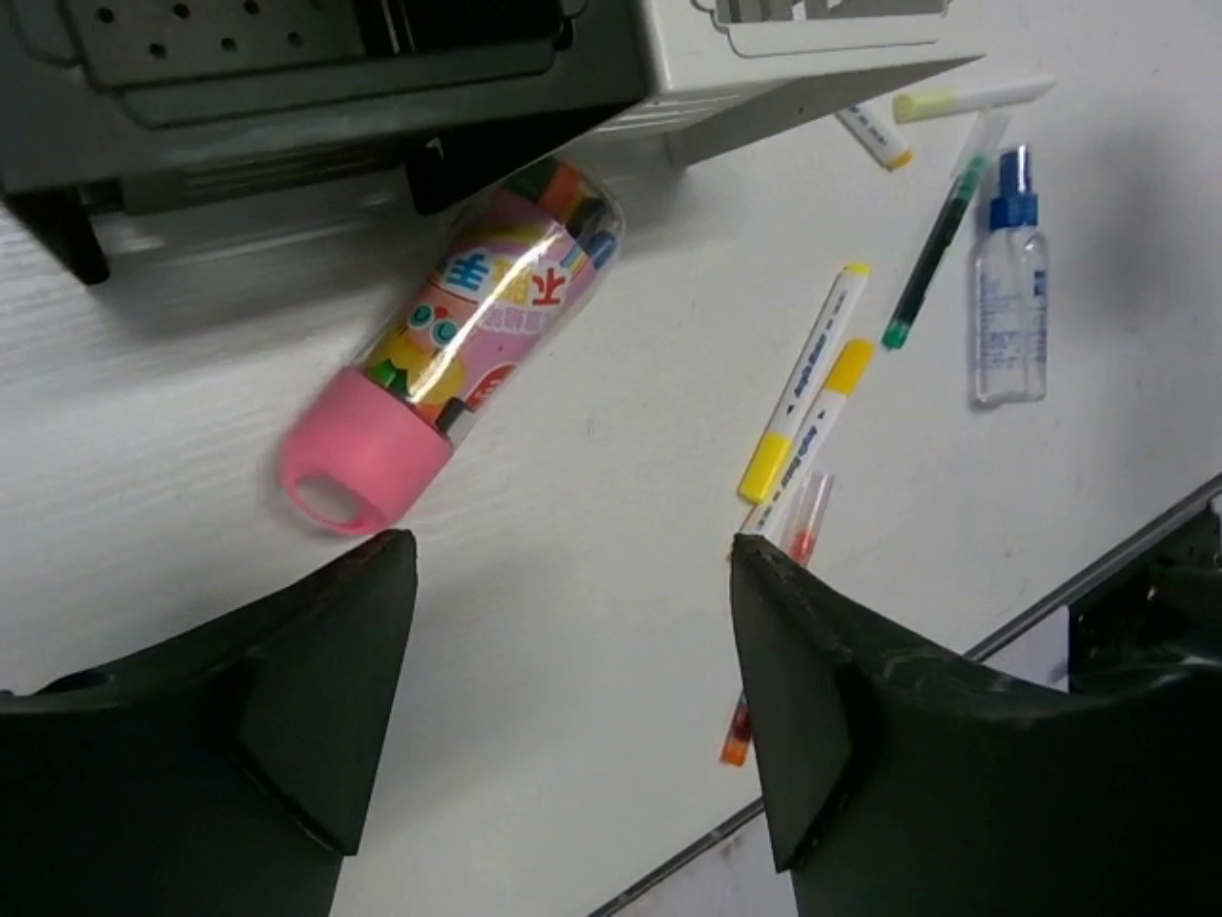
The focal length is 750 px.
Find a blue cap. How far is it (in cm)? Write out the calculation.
Position in the image: (1016, 205)
Endpoints: (1013, 149), (1013, 226)
Size in the image = 226 - 149 = 77 px
Physical size ≈ 3.9 cm
Depth = focal length · physical size / size in the image = 750 · 3.9 / 77 = 38.0 cm
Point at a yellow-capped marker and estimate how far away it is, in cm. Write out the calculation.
Position in the image: (808, 373)
Endpoints: (749, 501), (861, 264)
Size in the image = √((861 - 749)² + (501 - 264)²) = 262 px
Physical size ≈ 12.4 cm
Depth = focal length · physical size / size in the image = 750 · 12.4 / 262 = 35.5 cm
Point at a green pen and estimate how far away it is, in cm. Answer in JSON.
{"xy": [986, 134], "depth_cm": 39.3}
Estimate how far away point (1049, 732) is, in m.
0.043
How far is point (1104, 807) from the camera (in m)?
0.043
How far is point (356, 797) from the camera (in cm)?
11.6
